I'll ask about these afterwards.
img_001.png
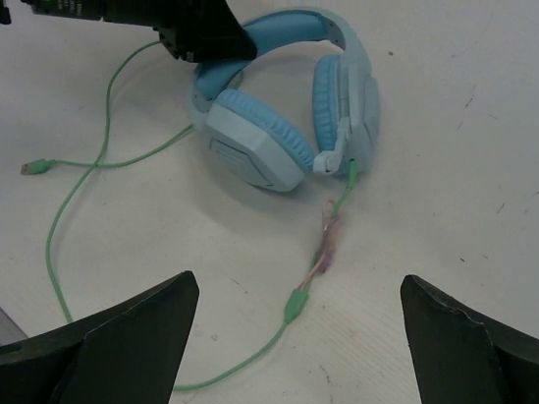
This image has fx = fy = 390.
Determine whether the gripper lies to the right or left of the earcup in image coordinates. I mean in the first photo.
Right
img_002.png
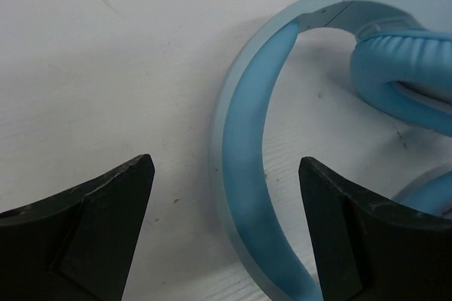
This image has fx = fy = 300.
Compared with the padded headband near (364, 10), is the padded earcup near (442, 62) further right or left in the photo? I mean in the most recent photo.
Right
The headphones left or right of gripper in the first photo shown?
Left
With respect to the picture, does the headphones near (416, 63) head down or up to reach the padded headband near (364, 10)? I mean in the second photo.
Up
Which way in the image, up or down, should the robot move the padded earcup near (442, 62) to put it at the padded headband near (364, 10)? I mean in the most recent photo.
Up
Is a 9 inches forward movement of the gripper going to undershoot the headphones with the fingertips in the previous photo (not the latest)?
No
